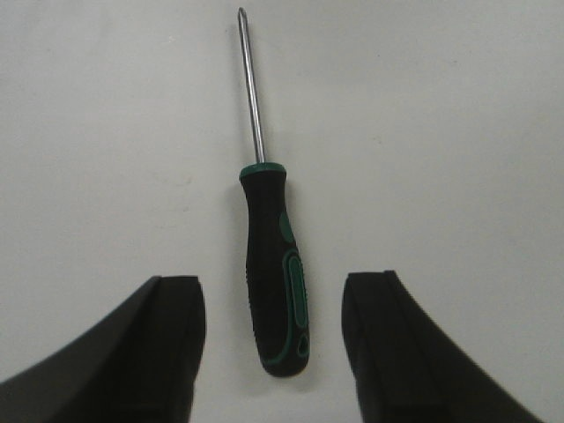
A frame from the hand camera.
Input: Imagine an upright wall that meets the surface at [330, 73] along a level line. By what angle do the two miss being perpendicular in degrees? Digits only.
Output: 0
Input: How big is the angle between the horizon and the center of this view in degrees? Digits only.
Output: 83
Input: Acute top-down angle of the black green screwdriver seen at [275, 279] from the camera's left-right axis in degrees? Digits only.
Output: 83
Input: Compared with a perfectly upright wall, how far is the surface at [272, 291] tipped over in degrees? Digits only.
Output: 81
